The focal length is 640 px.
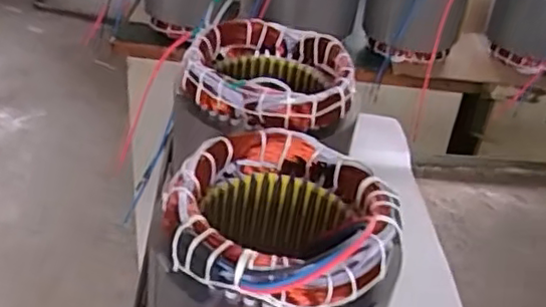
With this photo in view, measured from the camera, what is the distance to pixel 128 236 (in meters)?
1.786

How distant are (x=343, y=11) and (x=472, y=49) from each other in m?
0.257

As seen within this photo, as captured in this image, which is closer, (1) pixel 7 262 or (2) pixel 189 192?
(2) pixel 189 192

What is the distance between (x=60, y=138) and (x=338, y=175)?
6.126 ft

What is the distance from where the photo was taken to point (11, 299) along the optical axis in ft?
4.991

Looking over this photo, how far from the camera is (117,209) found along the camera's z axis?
73.36 inches

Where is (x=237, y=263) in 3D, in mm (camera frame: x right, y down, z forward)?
(-19, 58, 341)

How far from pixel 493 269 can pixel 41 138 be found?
1.848m

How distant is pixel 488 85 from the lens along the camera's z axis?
1.035 meters

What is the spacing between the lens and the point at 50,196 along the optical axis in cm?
194.3

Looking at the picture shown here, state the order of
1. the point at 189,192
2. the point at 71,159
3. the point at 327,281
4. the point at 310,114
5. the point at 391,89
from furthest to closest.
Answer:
the point at 71,159 > the point at 391,89 > the point at 310,114 > the point at 189,192 > the point at 327,281

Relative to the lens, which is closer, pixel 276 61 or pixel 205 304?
pixel 205 304

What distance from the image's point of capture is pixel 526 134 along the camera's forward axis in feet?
3.750

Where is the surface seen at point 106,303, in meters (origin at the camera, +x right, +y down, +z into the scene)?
(-0.385, 0.348, 1.494)

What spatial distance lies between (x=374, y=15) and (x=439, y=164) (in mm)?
393

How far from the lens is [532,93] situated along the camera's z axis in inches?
42.00

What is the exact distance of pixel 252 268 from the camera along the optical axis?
34.0cm

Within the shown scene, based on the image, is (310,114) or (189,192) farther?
(310,114)

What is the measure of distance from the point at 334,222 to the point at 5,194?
1.720m

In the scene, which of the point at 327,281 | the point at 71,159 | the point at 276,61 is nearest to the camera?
the point at 327,281

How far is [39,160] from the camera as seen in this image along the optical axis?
207.0 cm

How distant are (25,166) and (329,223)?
180.2 cm

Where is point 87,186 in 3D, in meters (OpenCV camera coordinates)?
(-0.566, 0.100, 1.970)
